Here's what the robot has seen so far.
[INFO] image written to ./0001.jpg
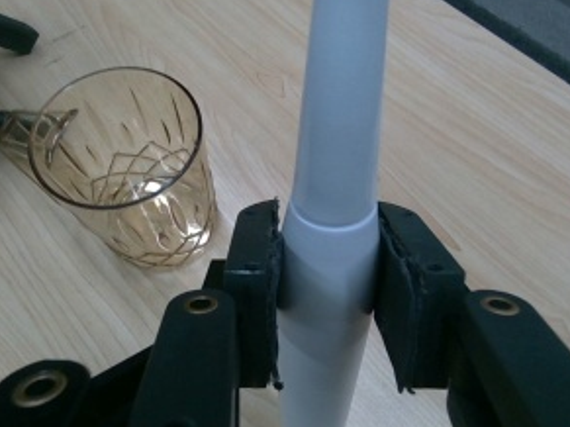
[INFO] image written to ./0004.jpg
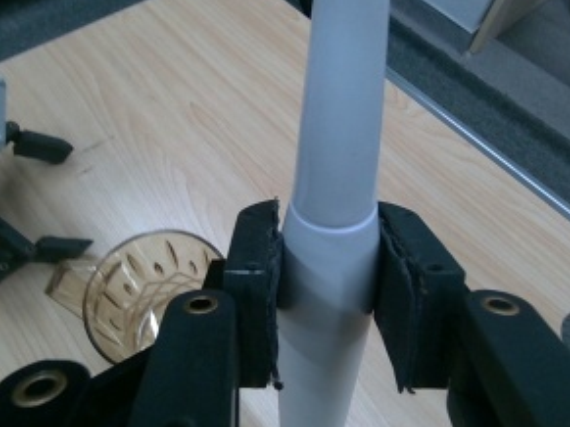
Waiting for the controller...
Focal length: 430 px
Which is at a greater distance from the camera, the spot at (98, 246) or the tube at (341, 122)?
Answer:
I think the spot at (98, 246).
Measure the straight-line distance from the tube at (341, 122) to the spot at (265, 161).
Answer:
Somewhere around 31.8 cm.
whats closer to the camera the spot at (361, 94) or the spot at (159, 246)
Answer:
That would be the spot at (361, 94).
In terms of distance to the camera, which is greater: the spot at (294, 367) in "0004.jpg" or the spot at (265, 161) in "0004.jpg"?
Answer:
The spot at (265, 161) in "0004.jpg" lies farther out.
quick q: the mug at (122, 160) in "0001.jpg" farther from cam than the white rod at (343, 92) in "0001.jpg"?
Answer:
Yes.
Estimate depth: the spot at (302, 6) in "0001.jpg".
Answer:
The camera is 37.5 cm from the spot at (302, 6) in "0001.jpg".
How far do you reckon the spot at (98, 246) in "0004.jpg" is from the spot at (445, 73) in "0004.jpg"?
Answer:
Approximately 127.5 cm.
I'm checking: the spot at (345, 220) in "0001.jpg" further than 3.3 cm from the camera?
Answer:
Yes.
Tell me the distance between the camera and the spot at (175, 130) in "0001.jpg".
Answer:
That's 24.8 cm.
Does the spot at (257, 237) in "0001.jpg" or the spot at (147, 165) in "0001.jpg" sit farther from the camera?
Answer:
The spot at (147, 165) in "0001.jpg" is more distant.
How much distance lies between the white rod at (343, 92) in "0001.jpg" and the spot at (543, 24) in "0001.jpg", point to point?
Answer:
Somewhere around 148.2 cm.
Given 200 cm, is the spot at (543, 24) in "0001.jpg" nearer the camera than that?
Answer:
Yes.
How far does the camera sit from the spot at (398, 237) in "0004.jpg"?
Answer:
The depth is 8.8 cm.
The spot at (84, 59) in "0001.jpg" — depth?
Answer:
It's about 34.1 cm away.
